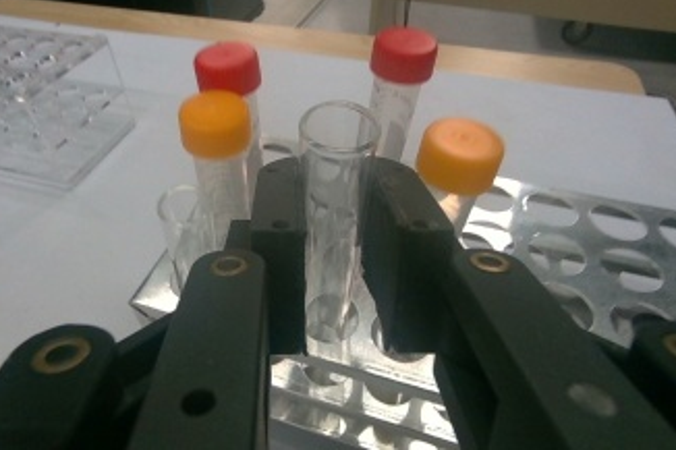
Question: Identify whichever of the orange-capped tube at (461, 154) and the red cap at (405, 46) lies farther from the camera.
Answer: The red cap

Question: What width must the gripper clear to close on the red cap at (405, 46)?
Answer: 1.9 centimeters

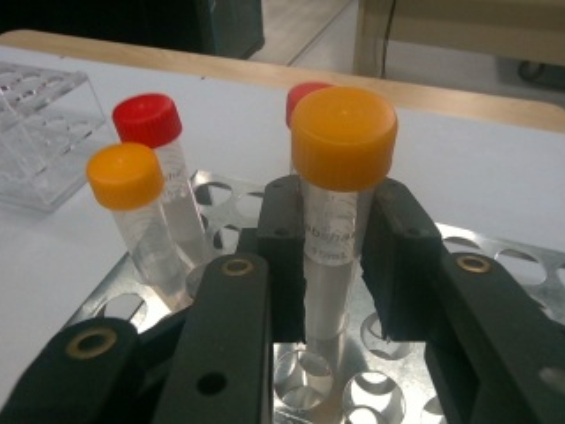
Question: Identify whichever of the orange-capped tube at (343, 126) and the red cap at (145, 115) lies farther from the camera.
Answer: The red cap

